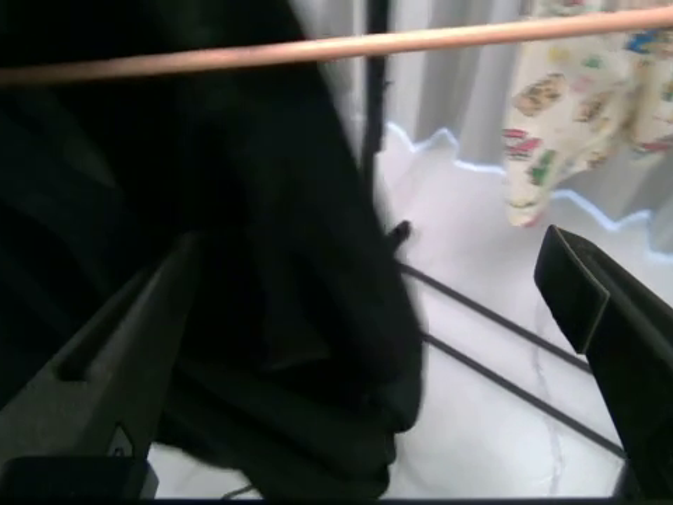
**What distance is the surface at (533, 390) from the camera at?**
40.3 inches.

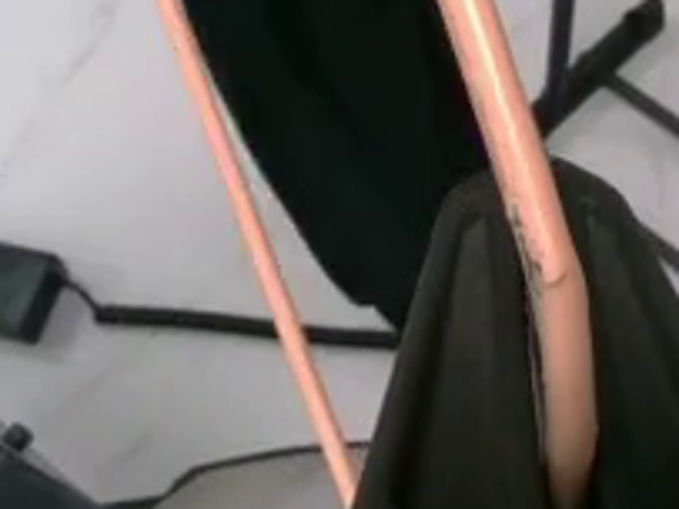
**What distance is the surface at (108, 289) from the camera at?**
47.9 inches.

